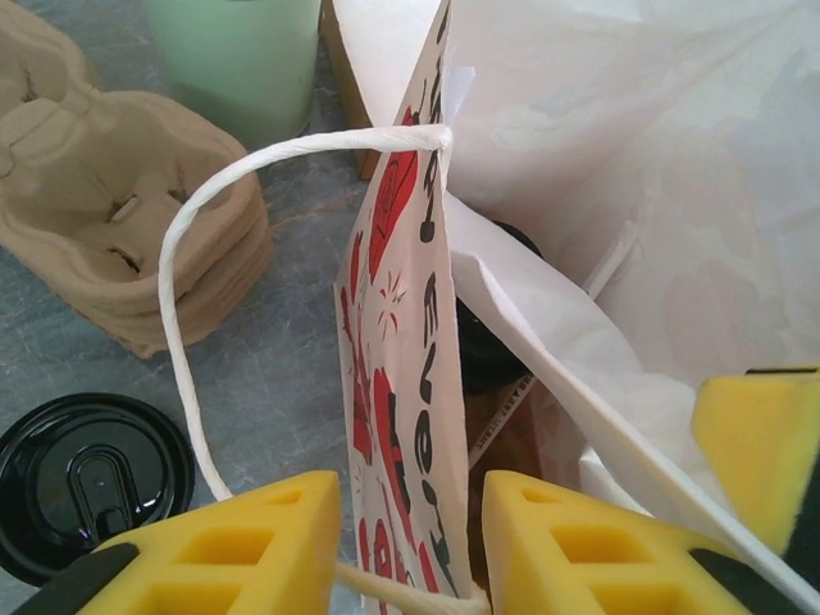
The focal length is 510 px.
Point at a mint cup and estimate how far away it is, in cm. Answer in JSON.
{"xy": [237, 53], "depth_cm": 28.8}
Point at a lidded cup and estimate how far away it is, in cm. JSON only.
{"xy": [83, 481], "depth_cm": 24.9}
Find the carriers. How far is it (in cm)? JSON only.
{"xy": [117, 245], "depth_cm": 26.2}
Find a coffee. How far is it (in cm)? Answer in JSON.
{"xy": [486, 352], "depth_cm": 23.5}
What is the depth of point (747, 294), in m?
0.174
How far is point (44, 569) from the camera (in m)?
0.230
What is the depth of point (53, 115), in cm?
24.2
